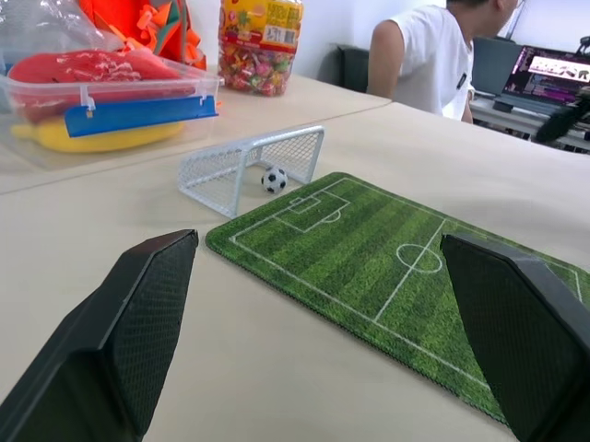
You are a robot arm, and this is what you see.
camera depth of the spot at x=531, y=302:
65 mm
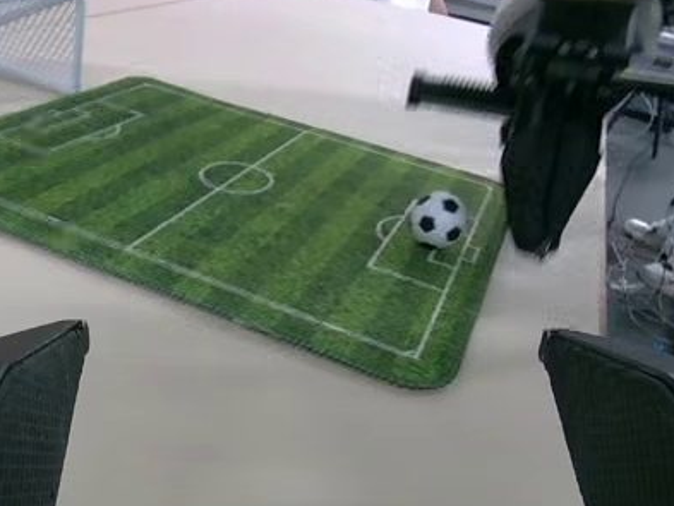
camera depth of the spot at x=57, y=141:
297 mm
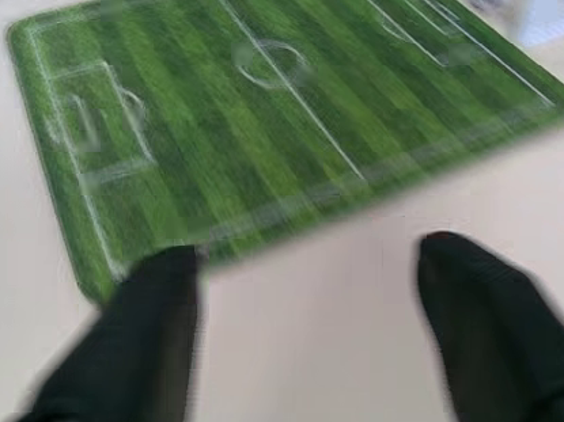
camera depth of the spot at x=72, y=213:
214 mm
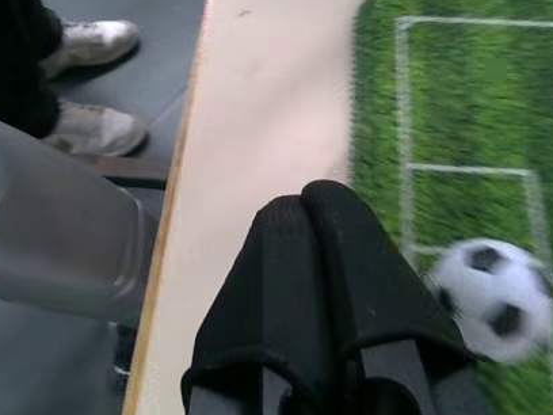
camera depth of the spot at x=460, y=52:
146 mm
